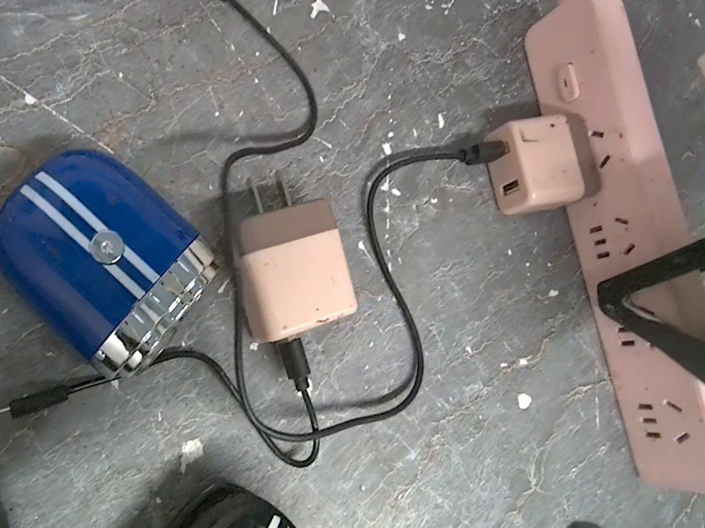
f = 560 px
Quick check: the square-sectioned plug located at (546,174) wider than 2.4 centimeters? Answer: Yes
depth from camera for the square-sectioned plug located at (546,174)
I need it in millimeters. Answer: 265 millimeters
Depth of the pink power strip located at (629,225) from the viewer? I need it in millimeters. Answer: 265 millimeters
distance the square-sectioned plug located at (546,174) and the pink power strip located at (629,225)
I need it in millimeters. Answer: 46 millimeters
